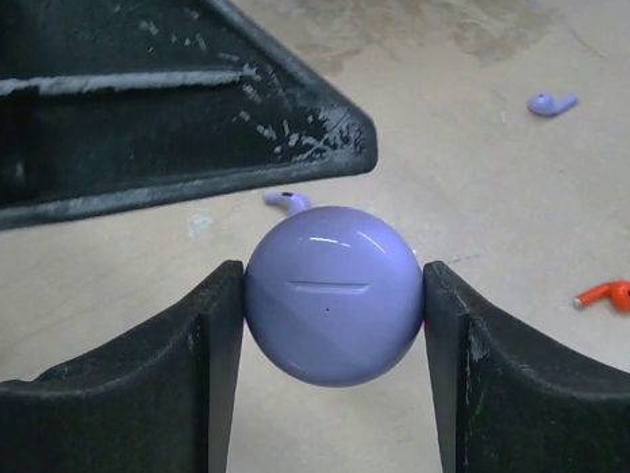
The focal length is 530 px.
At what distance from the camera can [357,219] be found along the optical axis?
0.448 feet

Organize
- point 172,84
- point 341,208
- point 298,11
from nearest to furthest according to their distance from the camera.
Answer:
point 172,84
point 341,208
point 298,11

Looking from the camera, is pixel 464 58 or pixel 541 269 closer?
pixel 541 269

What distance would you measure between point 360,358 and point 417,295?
2.2 centimetres

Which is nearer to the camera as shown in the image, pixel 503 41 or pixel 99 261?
pixel 99 261

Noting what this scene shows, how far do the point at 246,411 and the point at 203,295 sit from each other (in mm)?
190

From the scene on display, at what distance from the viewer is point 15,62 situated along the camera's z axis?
3.89 inches

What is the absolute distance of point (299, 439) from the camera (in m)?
0.278

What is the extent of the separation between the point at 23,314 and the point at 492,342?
0.328 m

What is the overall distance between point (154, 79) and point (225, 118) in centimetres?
1.6

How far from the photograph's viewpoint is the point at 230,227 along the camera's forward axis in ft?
1.120

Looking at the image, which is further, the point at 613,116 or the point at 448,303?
the point at 613,116

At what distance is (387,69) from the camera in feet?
1.249

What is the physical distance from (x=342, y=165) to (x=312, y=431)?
19.6cm

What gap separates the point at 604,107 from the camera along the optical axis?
13.34 inches

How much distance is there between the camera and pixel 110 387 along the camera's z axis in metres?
0.066

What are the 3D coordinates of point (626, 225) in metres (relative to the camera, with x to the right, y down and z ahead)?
(0.183, -0.007, 0.301)

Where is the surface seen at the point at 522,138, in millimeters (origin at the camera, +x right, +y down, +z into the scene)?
(135, -64, 338)

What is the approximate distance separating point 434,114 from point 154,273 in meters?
0.211

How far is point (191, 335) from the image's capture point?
96mm

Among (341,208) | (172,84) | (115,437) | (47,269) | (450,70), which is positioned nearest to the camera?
(115,437)

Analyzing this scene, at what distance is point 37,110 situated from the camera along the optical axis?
0.101 metres

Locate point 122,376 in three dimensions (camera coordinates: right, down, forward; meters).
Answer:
(-0.026, 0.019, 0.074)
